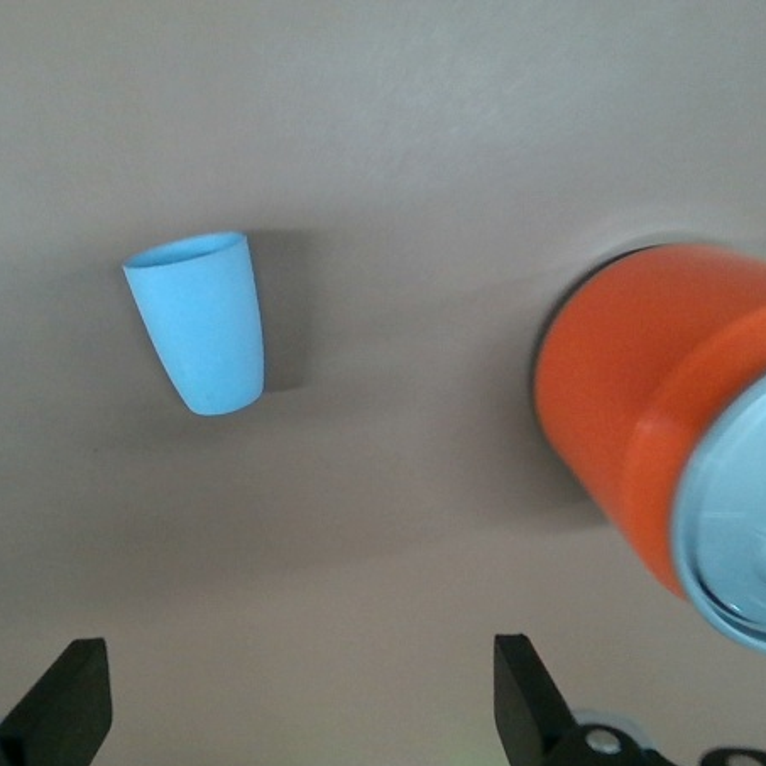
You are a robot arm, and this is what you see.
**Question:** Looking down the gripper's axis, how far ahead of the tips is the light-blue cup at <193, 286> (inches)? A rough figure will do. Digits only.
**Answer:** 10

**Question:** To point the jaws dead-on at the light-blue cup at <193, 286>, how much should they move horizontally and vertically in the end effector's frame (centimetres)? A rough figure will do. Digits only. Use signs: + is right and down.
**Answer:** [-8, -11]

